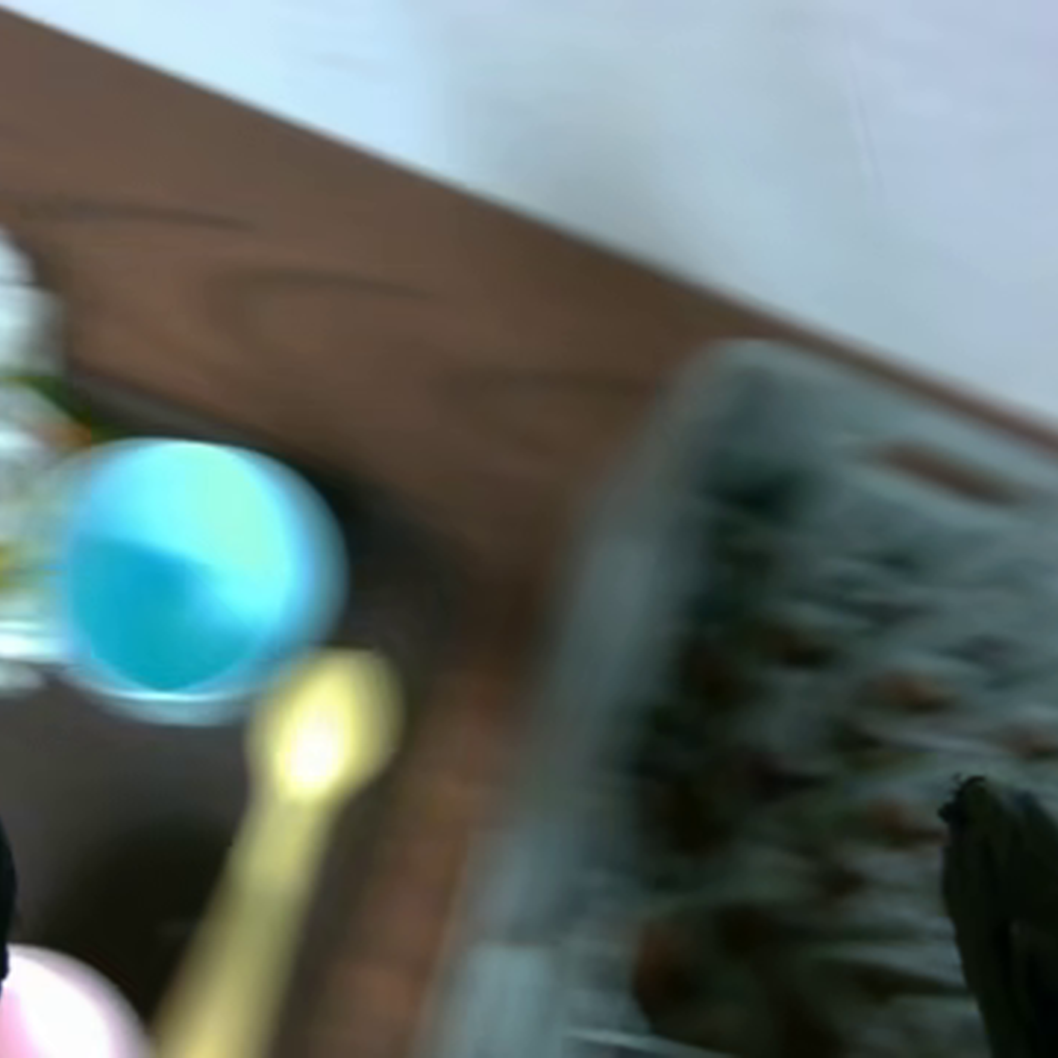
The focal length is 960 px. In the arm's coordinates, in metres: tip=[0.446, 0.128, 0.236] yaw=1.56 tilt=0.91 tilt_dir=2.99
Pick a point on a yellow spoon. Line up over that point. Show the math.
Yellow spoon: pixel (321, 739)
Where the gripper would land: (326, 962)
Offset right in the image: about -0.007 m
Offset up in the image: about 0.070 m
Image right, in the arm's axes = (cos(yaw), sin(yaw)) = (cos(1.56), sin(1.56)) = (0.011, 1.000)
Image up, in the arm's axes = (-sin(yaw), cos(yaw)) = (-1.000, 0.011)
Move = offset right * image right + offset up * image up = -0.007 * (0.011, 1.000) + 0.070 * (-1.000, 0.011) = (-0.070, -0.006) m
New position = tip + move = (0.446, 0.128) + (-0.070, -0.006) = (0.376, 0.122) m
Distance to move = sqrt((-0.070)^2 + (-0.006)^2) = 0.070 m
Lined up before the move (within 0.02 m)? 0.070 >= 0.02, so no
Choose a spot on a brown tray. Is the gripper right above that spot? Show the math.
Brown tray: pixel (119, 792)
Where the gripper would land: (326, 962)
Offset right in the image: about -0.072 m
Offset up in the image: about 0.050 m
Image right, in the arm's axes = (cos(yaw), sin(yaw)) = (cos(1.56), sin(1.56)) = (0.011, 1.000)
Image up, in the arm's axes = (-sin(yaw), cos(yaw)) = (-1.000, 0.011)
Move = offset right * image right + offset up * image up = -0.072 * (0.011, 1.000) + 0.050 * (-1.000, 0.011) = (-0.051, -0.071) m
New position = tip + move = (0.446, 0.128) + (-0.051, -0.071) = (0.395, 0.057) m
Distance to move = sqrt((-0.051)^2 + (-0.071)^2) = 0.087 m
Lined up (within 0.02 m)? 0.087 >= 0.02, so no
